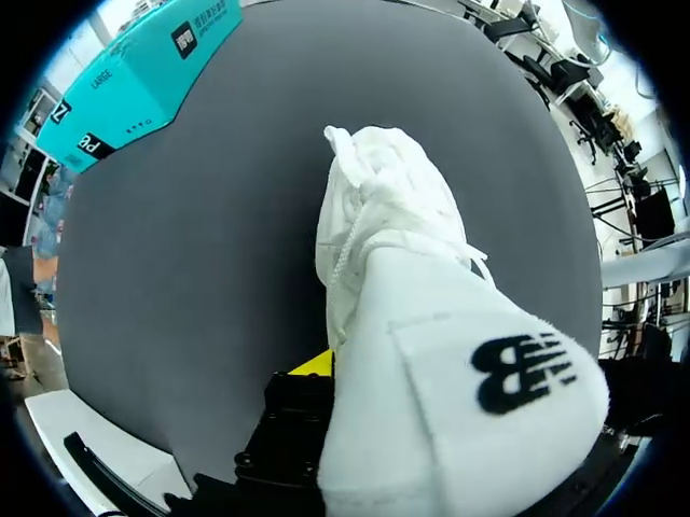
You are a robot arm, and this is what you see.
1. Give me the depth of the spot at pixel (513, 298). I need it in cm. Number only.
18.3
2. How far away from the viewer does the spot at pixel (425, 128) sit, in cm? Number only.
20.3
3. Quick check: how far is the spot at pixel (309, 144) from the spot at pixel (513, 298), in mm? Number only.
252
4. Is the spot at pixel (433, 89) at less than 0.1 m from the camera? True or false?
False.
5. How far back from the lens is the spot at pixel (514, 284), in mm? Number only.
185
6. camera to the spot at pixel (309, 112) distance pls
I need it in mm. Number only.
197
